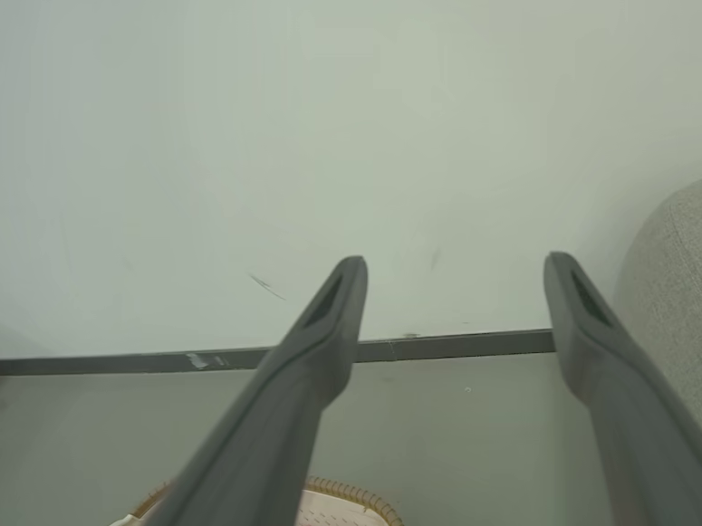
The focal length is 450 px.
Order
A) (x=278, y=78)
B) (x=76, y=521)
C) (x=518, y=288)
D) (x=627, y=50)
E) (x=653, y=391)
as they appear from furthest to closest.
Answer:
(x=76, y=521) → (x=518, y=288) → (x=278, y=78) → (x=627, y=50) → (x=653, y=391)

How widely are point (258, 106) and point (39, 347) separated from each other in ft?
2.359

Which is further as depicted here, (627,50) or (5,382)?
(5,382)

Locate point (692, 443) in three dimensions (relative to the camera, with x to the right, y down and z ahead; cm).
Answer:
(4.7, 2.6, 5.5)

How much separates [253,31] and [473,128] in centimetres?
22.8

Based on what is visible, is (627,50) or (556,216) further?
(556,216)

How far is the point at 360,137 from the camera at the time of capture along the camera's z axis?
47.3cm

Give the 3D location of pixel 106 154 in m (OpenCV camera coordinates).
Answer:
(-0.288, -0.131, 0.585)

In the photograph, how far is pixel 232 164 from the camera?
54.3 centimetres

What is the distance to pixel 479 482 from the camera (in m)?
0.505

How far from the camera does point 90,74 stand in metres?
0.518

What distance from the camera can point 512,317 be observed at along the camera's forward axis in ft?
1.910

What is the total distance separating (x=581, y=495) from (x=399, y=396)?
26.6 cm

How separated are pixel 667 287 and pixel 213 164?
1.578 ft

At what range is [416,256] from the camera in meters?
0.556

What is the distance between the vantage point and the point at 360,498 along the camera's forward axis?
389 millimetres

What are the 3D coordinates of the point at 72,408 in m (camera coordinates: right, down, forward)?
(-0.478, 0.253, 0.867)

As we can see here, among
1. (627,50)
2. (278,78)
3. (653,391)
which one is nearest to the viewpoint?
(653,391)

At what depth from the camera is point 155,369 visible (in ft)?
2.853

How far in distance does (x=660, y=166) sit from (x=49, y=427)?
99.8 cm

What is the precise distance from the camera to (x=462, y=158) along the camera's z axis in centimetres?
45.4

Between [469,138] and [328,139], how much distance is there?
5.92 inches

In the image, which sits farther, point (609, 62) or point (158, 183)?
point (158, 183)
